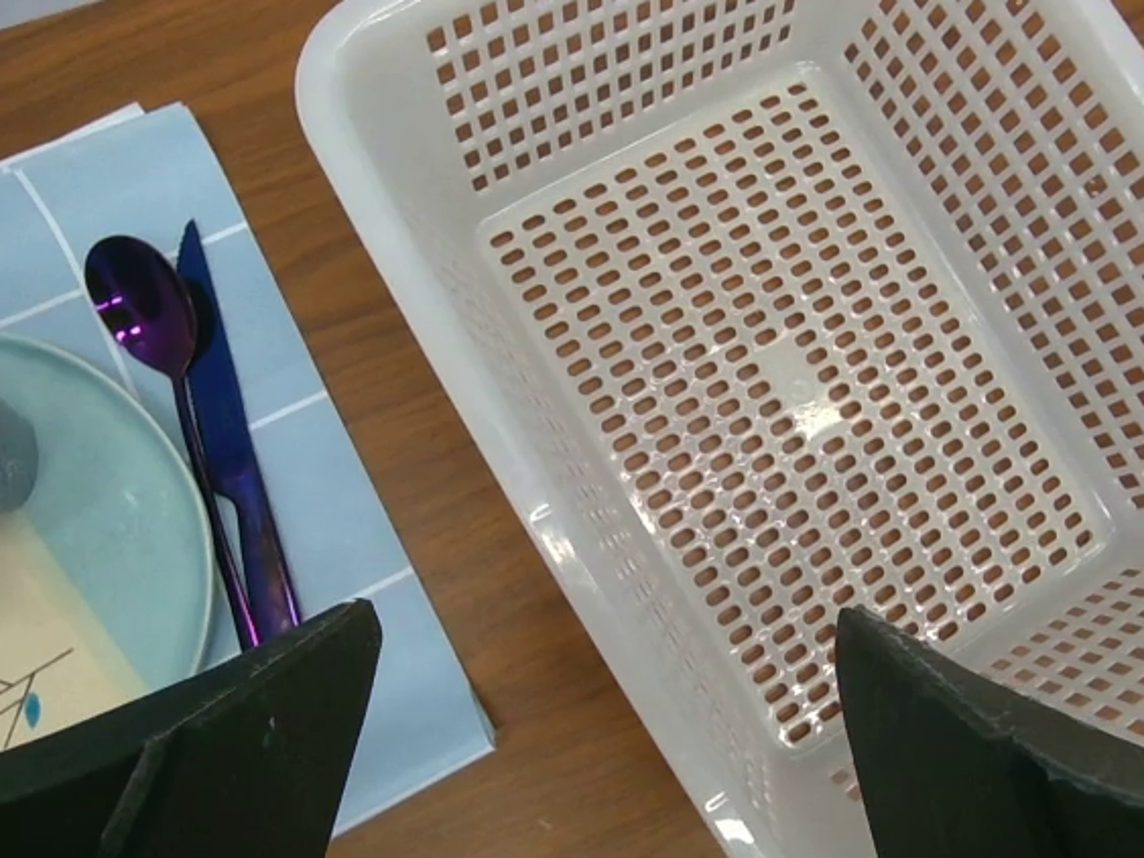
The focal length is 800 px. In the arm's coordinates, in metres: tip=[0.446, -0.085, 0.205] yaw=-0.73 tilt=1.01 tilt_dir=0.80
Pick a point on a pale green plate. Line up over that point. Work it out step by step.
Pale green plate: at (106, 505)
Where the gripper would land: (592, 621)
Error right in the picture ≈ -0.190 m
Error up in the picture ≈ 0.043 m
Picture right, in the arm's axes = (cos(yaw), sin(yaw)) = (cos(-0.73), sin(-0.73)) = (0.745, -0.667)
Picture up, in the arm's axes = (-sin(yaw), cos(yaw)) = (0.667, 0.745)
Move = error right × picture right + error up × picture up = -0.190 × (0.745, -0.667) + 0.043 × (0.667, 0.745) = (-0.113, 0.159) m
Target = tip + move = (0.446, -0.085) + (-0.113, 0.159) = (0.333, 0.074) m
Distance to move = √((-0.113)² + 0.159²) = 0.195 m
Already lined up (within 0.02 m)? 0.195 ≥ 0.02, so no
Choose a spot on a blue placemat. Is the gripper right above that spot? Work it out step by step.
Blue placemat: at (320, 403)
Where the gripper would land: (592, 621)
Error right in the picture ≈ -0.113 m
Error up in the picture ≈ 0.089 m
Picture right, in the arm's axes = (cos(yaw), sin(yaw)) = (cos(-0.73), sin(-0.73)) = (0.745, -0.667)
Picture up, in the arm's axes = (-sin(yaw), cos(yaw)) = (0.667, 0.745)
Move = error right × picture right + error up × picture up = -0.113 × (0.745, -0.667) + 0.089 × (0.667, 0.745) = (-0.025, 0.142) m
Target = tip + move = (0.446, -0.085) + (-0.025, 0.142) = (0.421, 0.057) m
Distance to move = √((-0.025)² + 0.142²) = 0.144 m
Lined up (within 0.02 m)? 0.144 ≥ 0.02, so no
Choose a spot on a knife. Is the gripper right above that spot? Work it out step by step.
Knife: at (230, 444)
Where the gripper would land: (592, 621)
Error right in the picture ≈ -0.148 m
Error up in the picture ≈ 0.071 m
Picture right, in the arm's axes = (cos(yaw), sin(yaw)) = (cos(-0.73), sin(-0.73)) = (0.745, -0.667)
Picture up, in the arm's axes = (-sin(yaw), cos(yaw)) = (0.667, 0.745)
Move = error right × picture right + error up × picture up = -0.148 × (0.745, -0.667) + 0.071 × (0.667, 0.745) = (-0.063, 0.152) m
Target = tip + move = (0.446, -0.085) + (-0.063, 0.152) = (0.383, 0.067) m
Distance to move = √((-0.063)² + 0.152²) = 0.165 m
Lined up (within 0.02 m)? 0.165 ≥ 0.02, so no
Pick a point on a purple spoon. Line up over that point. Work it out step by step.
Purple spoon: at (137, 301)
Where the gripper would land: (592, 621)
Error right in the picture ≈ -0.181 m
Error up in the picture ≈ 0.123 m
Picture right, in the arm's axes = (cos(yaw), sin(yaw)) = (cos(-0.73), sin(-0.73)) = (0.745, -0.667)
Picture up, in the arm's axes = (-sin(yaw), cos(yaw)) = (0.667, 0.745)
Move = error right × picture right + error up × picture up = -0.181 × (0.745, -0.667) + 0.123 × (0.667, 0.745) = (-0.053, 0.212) m
Target = tip + move = (0.446, -0.085) + (-0.053, 0.212) = (0.393, 0.127) m
Distance to move = √((-0.053)² + 0.212²) = 0.219 m
Already lined up (within 0.02 m)? 0.219 ≥ 0.02, so no
